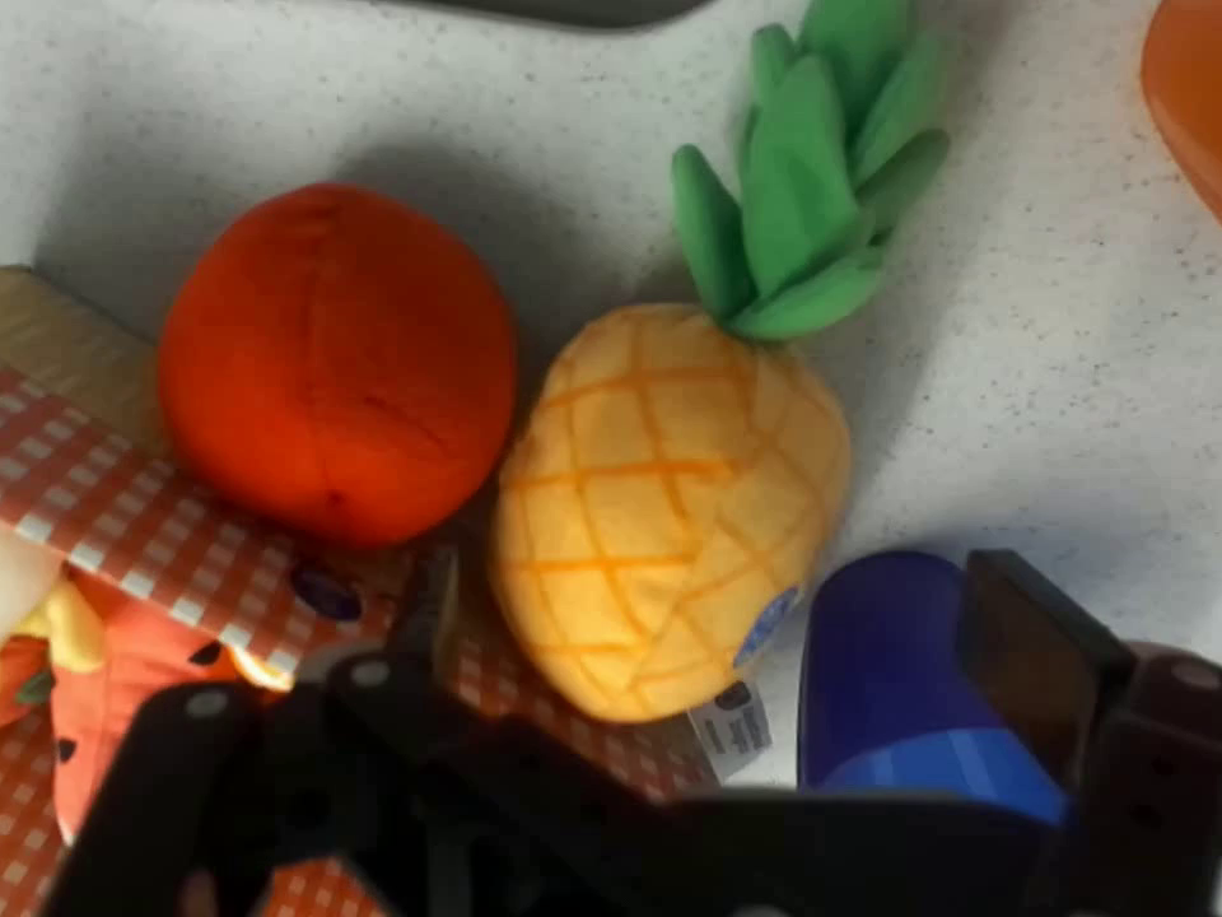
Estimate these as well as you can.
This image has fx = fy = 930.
Hey, which is nearer the camera, the blue cup or the round red toy fruit?
the round red toy fruit

Set the gripper width for the round red toy fruit: how wide is it?
approximately 7.7 centimetres

